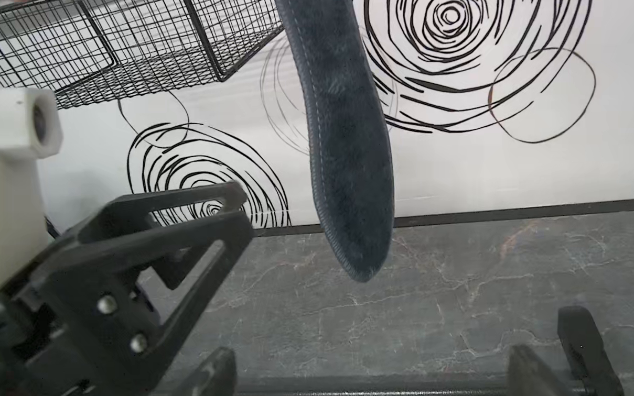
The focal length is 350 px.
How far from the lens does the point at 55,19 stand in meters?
0.534

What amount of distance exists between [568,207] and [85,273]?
49.6cm

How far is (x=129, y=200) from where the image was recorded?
0.244 m

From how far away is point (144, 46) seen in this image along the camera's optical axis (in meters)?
0.500

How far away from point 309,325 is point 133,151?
1.454 feet

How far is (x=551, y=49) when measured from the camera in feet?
1.166

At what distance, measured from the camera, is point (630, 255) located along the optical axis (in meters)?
0.332

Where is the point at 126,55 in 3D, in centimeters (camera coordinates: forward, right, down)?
(50.7, -25.3, -18.4)

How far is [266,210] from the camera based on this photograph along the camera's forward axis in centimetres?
64.6

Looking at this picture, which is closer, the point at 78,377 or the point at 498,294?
the point at 78,377

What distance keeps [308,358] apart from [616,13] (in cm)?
48.3

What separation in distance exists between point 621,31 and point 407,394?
41.7 centimetres

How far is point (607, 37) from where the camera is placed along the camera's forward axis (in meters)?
0.328

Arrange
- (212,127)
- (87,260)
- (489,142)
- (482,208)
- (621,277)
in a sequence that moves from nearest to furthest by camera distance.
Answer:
(87,260)
(621,277)
(489,142)
(482,208)
(212,127)

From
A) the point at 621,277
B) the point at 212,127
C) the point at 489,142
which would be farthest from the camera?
the point at 212,127

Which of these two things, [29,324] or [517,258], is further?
[517,258]

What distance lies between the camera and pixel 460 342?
0.350m

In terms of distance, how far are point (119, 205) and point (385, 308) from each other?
0.949 ft

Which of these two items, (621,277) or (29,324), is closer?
(29,324)

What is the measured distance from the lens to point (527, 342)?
322 millimetres

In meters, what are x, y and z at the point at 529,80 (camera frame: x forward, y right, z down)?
(0.383, 0.260, -0.134)

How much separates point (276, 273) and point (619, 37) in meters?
0.508

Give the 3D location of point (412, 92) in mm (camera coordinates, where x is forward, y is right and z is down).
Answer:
(444, 129, -131)
